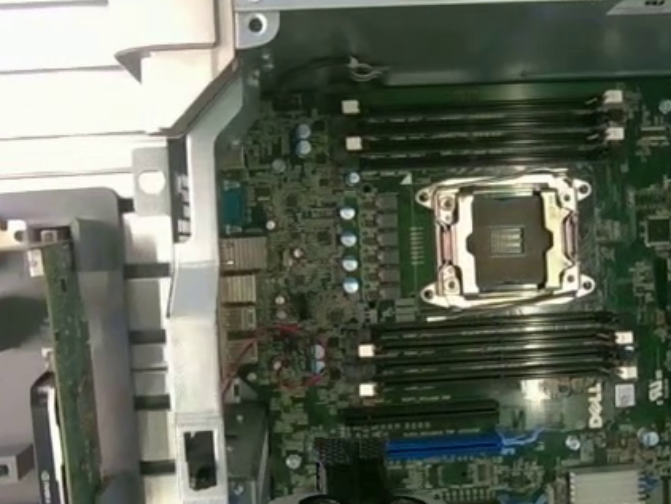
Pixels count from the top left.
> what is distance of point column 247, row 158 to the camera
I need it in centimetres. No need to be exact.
Close to 36 centimetres.
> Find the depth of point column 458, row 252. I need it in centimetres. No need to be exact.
The camera is 36 centimetres from point column 458, row 252.
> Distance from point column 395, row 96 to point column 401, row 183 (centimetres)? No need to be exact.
Just about 5 centimetres.
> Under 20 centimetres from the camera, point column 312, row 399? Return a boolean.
False
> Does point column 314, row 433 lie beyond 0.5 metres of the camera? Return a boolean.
False
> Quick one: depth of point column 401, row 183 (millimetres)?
Depth: 364 millimetres.
